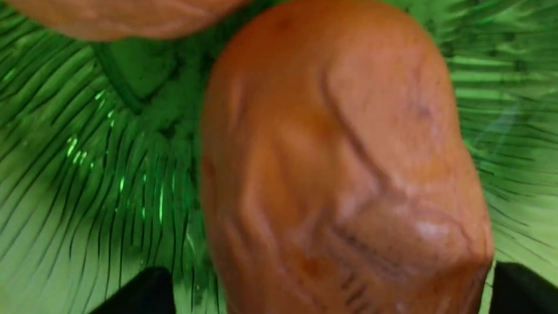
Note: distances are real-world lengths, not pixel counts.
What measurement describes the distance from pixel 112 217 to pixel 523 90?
13.1 cm

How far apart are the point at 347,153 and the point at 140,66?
0.087 m

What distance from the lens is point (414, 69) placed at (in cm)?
10.7

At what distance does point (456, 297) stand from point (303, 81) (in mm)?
54

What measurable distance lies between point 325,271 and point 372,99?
0.036 metres

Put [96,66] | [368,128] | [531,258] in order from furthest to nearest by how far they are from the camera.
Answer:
[96,66], [531,258], [368,128]

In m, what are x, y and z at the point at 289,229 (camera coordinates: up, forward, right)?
(-0.015, 0.107, 0.002)

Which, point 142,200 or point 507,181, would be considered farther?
point 142,200

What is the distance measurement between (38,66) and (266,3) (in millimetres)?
73

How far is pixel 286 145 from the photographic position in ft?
0.341

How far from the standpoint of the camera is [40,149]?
174 mm

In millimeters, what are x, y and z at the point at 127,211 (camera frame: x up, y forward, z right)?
(-18, 177, -49)

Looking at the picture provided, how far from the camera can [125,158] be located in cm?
17.4

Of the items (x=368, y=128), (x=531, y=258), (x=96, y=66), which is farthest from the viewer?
(x=96, y=66)

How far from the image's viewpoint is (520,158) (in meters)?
0.144

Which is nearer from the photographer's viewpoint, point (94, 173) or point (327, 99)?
point (327, 99)

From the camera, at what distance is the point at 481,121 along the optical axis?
0.484 feet

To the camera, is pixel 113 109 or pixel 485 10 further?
pixel 113 109

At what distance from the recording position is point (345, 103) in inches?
4.03

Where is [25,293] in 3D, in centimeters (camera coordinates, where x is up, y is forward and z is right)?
(-4.1, 16.7, -7.7)

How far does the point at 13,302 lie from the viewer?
16.4cm

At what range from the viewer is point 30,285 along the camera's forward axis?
16.9 centimetres

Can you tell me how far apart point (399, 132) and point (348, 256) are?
0.027 m
